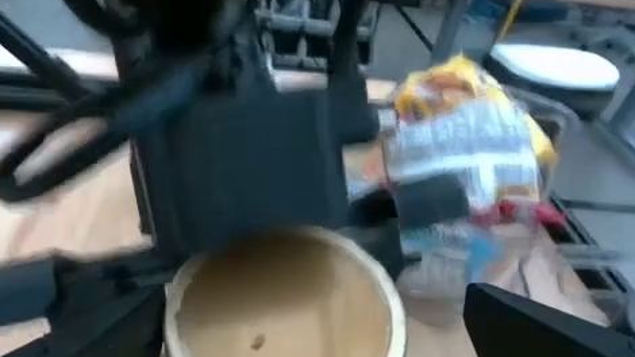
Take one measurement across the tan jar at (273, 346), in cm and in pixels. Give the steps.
Actual size ≈ 5.4 cm
Edges: (162, 346), (405, 346)
Size in pixels = 405 − 162 = 243 px
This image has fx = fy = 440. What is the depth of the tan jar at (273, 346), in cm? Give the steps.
Distance from the camera = focal length × actual size ÷ size in pixels = 440 × 5.4 ÷ 243 = 9.8 cm
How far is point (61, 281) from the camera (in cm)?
14.0
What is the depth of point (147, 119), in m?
0.095
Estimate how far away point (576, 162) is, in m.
2.339
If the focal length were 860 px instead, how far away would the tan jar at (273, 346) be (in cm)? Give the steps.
Distance from the camera = focal length × actual size ÷ size in pixels = 860 × 5.4 ÷ 243 = 19.1 cm
